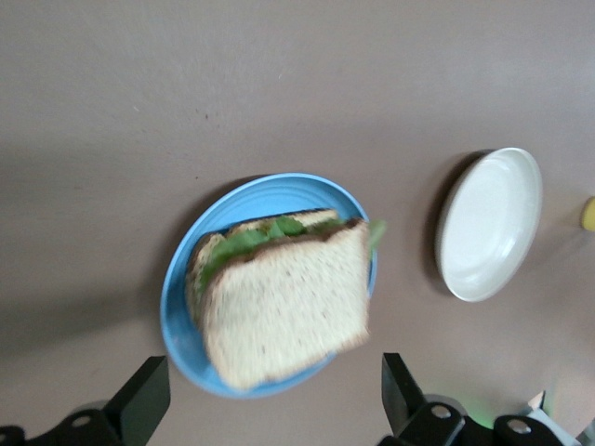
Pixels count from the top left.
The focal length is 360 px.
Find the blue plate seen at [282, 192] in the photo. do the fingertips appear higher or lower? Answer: Lower
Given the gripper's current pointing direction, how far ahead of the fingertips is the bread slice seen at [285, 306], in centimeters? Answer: 10.3
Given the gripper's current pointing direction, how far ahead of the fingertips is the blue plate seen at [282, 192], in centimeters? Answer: 14.4
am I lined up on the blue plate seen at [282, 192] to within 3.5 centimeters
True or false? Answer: False
